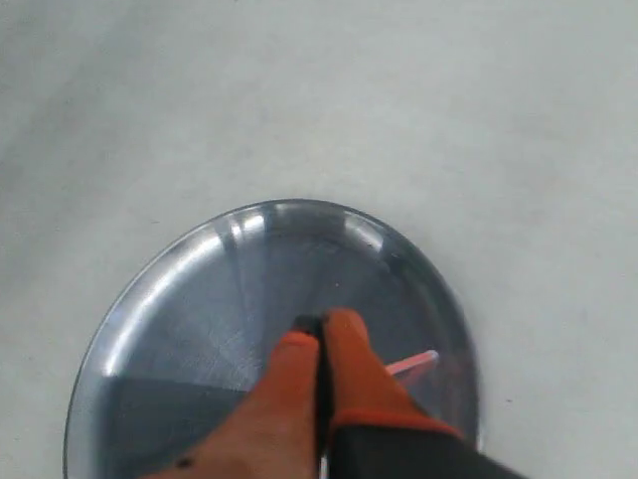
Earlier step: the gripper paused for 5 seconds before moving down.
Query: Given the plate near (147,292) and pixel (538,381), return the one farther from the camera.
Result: The plate near (147,292).
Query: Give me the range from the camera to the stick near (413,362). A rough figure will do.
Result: 30 centimetres.
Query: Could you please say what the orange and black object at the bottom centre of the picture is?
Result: It appears to be the gripper, with its orange and black fingers.
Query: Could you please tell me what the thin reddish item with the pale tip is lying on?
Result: A round metal plate
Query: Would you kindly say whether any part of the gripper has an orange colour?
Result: Yes, it does
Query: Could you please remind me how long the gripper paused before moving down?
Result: 5 seconds
